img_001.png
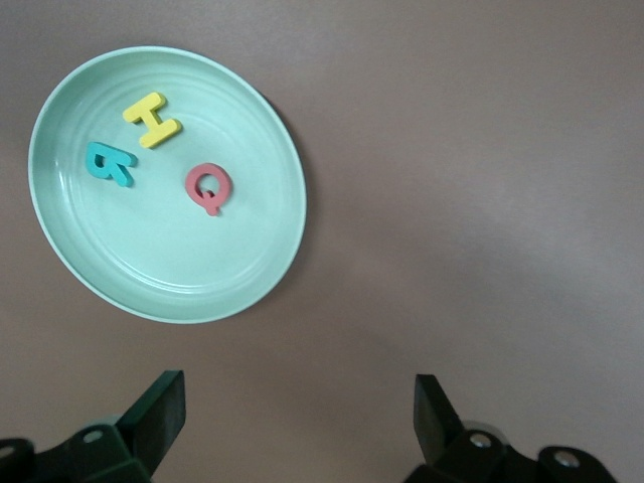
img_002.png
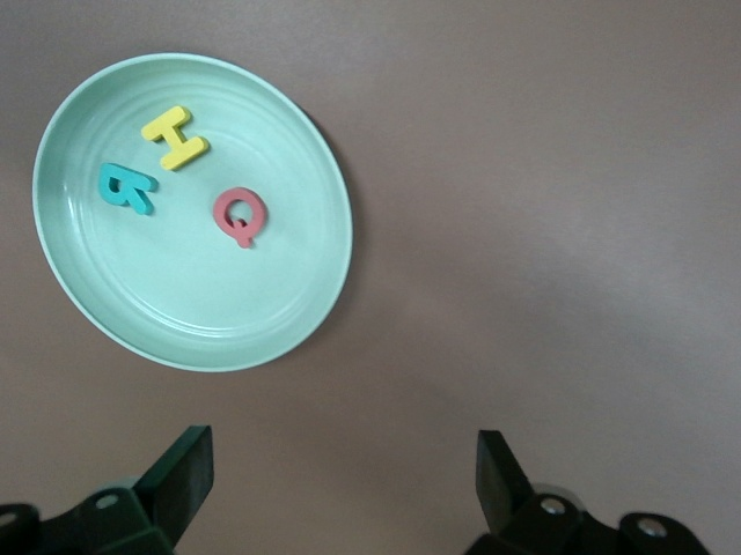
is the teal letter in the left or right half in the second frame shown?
Left.
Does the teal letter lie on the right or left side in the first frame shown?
Left.
